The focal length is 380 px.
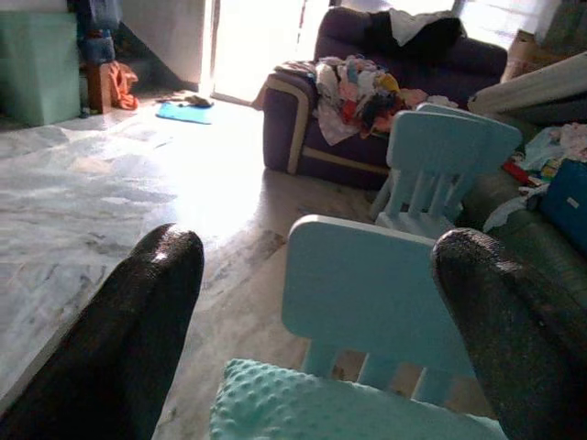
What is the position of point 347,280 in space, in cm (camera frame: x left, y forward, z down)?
(-7.0, 53.4, 8.6)

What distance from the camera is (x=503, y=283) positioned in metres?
0.076

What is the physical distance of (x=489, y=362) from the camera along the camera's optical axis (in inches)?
3.13

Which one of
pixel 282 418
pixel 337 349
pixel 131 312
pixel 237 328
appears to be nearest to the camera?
pixel 131 312

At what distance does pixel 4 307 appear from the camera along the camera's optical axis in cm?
106.3

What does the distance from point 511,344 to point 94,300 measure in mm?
80

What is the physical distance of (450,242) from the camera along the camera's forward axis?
101mm

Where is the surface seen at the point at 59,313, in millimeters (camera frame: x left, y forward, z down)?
(696, 1079, 270)

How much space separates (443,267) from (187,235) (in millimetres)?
69

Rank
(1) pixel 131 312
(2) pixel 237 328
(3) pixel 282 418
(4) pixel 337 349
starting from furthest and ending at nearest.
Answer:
(2) pixel 237 328
(4) pixel 337 349
(3) pixel 282 418
(1) pixel 131 312

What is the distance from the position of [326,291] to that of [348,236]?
90 mm

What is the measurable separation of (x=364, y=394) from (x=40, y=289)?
42.29 inches

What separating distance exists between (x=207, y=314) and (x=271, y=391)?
2.363 ft

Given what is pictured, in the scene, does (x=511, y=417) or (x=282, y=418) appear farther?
(x=282, y=418)

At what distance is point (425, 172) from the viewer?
1.289 m

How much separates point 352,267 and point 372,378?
20.4cm

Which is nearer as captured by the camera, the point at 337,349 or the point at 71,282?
the point at 337,349

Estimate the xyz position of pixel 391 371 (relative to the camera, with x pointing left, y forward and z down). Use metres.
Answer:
(-0.147, 0.589, 0.238)

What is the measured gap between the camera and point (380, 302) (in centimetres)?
54.0

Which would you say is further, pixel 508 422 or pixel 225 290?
pixel 225 290

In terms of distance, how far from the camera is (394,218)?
1.332 metres

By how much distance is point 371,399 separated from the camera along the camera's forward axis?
527mm

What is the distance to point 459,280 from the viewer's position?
0.301 ft
